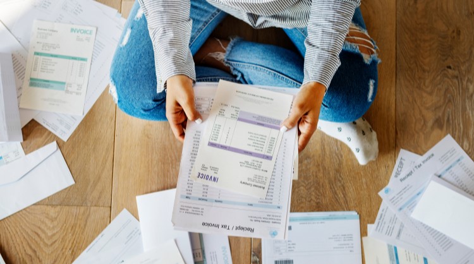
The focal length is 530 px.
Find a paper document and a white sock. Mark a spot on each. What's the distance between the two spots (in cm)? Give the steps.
Paper document: at (230, 203), depth ~ 96.9 cm
White sock: at (354, 138), depth ~ 112.1 cm
Difference across the image ~ 28.6 cm
Depth difference = 112.1 - 96.9 = 15.2 cm
Total distance = sqrt(difference across the image**2 + depth difference**2) = sqrt(28.6**2 + 15.2**2) = 32.4 cm
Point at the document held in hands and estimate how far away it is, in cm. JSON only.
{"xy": [241, 139], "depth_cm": 94.2}
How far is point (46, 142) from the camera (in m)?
1.187
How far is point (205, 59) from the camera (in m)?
1.133
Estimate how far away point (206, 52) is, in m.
1.134
